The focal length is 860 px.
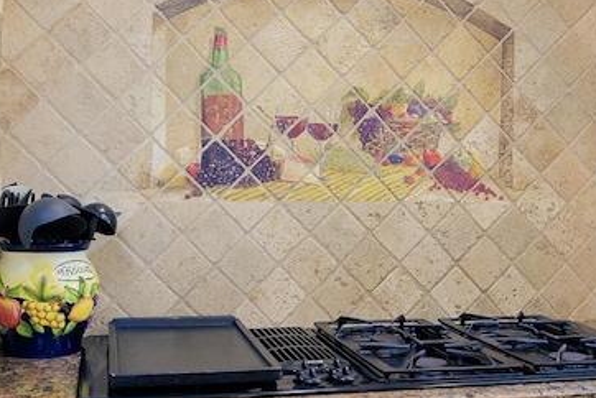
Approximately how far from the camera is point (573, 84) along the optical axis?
7.56 feet

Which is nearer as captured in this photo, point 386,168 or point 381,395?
point 381,395

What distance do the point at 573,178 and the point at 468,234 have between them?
0.34 metres

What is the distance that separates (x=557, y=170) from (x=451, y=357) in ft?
2.60

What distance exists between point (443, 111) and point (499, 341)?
2.17ft

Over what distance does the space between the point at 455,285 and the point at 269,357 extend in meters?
0.80

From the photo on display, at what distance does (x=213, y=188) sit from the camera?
2.14 m

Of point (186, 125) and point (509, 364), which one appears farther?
point (186, 125)

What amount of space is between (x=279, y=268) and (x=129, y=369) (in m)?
0.68

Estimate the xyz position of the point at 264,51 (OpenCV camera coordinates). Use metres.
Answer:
(-0.08, -0.37, 2.16)

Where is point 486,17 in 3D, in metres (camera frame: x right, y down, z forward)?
(0.50, -0.49, 2.26)

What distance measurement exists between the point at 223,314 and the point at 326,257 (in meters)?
0.30

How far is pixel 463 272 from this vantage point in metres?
2.26

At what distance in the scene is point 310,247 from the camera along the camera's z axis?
7.17 feet

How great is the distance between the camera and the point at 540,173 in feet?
7.52

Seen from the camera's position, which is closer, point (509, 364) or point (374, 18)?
point (509, 364)

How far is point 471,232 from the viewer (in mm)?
2259

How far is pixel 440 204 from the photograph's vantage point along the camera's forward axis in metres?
2.25

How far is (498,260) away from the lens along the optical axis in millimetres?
2272

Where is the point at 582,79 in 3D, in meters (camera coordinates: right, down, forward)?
(0.78, -0.33, 2.31)

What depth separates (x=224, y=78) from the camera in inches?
84.5
